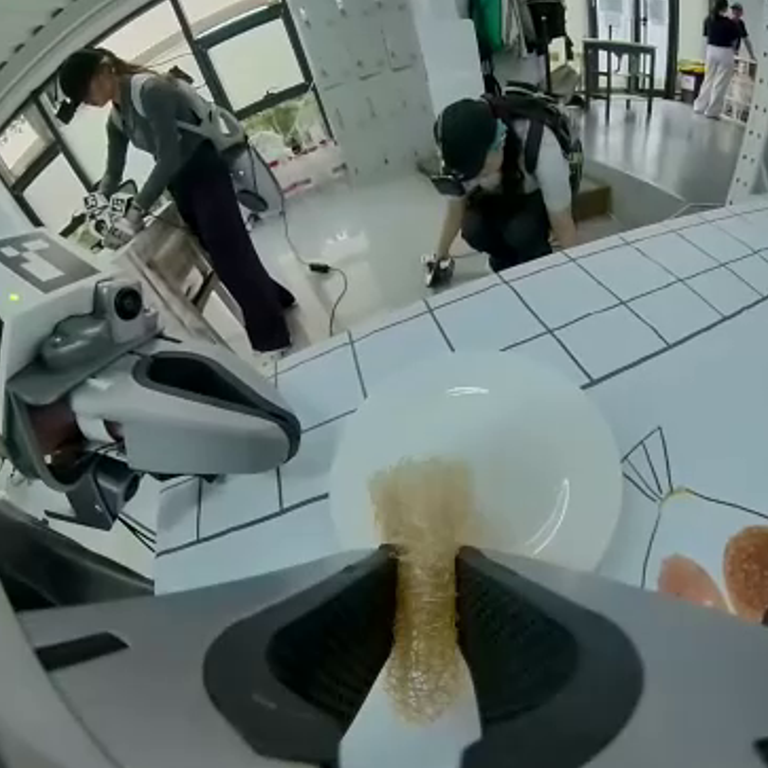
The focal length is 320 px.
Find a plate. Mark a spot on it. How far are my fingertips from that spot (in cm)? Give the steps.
Where the fingertips would meet: pixel (408, 545), depth ~ 10.7 cm
Plate: pixel (485, 449), depth ~ 17.4 cm
Forward = object depth - fingertip depth = 17.4 - 10.7 = 6.7 cm
Right of the fingertips ~ 3.8 cm
Down from the fingertips ~ -2.3 cm
Straight-line distance = sqrt(forward**2 + right**2 + down**2) = sqrt(6.7**2 + 3.8**2 + (-2.3)**2) = 8.0 cm
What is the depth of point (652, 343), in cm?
19.2
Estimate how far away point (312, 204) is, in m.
2.654
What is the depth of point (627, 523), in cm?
13.6
